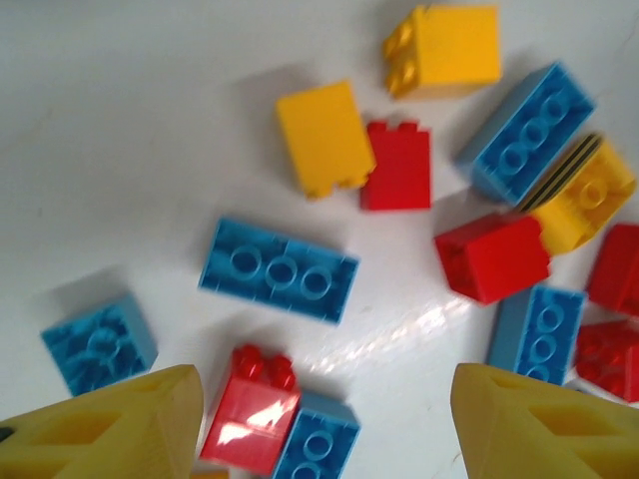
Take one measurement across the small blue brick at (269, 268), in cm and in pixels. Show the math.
Real size ≈ 6.3 cm
Opposite edges: (211, 252), (349, 292)
Size in the image = √((349 - 211)² + (292 - 252)²) = 144 px
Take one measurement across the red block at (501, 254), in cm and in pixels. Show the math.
Real size ≈ 4.7 cm
Opposite edges: (445, 274), (540, 241)
Size in the image = √((540 - 445)² + (274 - 241)²) = 101 px
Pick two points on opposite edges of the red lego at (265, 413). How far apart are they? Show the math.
Real size ≈ 3.3 cm
Opposite edges: (218, 399), (292, 422)
Size in the image = √((292 - 218)² + (422 - 399)²) = 77 px
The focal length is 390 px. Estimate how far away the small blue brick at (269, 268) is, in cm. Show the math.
Distance = focal length × real size / size in the image = 390 × 6.3 / 144 = 17.1 cm
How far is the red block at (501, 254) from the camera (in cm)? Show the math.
Distance = focal length × real size / size in the image = 390 × 4.7 / 101 = 18.1 cm
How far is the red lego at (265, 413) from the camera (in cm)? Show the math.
Distance = focal length × real size / size in the image = 390 × 3.3 / 77 = 16.7 cm
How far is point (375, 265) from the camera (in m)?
0.201
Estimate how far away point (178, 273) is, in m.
0.183
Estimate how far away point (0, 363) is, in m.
0.173
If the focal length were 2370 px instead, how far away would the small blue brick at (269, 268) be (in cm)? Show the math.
Distance = focal length × real size / size in the image = 2370 × 6.3 / 144 = 103.7 cm
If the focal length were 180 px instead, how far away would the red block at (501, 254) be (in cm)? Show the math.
Distance = focal length × real size / size in the image = 180 × 4.7 / 101 = 8.4 cm
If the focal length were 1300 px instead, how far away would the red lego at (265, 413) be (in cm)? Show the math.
Distance = focal length × real size / size in the image = 1300 × 3.3 / 77 = 55.7 cm
